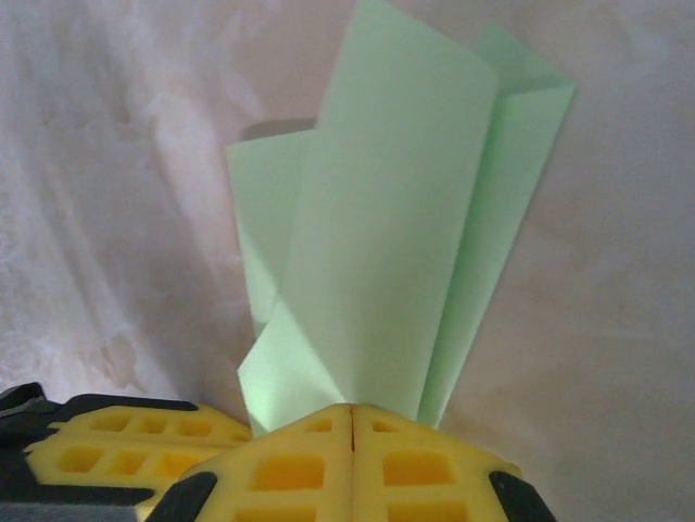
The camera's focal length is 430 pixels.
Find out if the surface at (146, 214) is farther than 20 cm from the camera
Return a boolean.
false
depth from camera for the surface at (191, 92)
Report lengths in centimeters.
12.1 cm
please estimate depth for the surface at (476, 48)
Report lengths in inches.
2.7 in
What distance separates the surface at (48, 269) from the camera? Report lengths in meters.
0.238 m
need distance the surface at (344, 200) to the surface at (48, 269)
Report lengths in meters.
0.223 m
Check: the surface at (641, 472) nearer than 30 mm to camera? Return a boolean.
false
